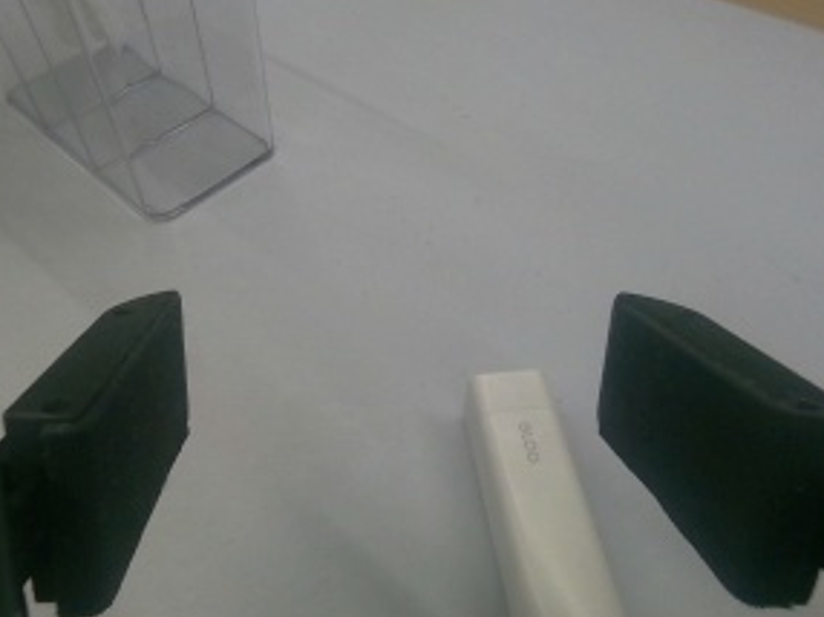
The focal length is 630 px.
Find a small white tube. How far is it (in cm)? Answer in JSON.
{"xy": [566, 604], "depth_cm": 12.3}
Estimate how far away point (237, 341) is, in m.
0.194
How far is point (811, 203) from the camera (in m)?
0.222
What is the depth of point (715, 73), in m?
0.274
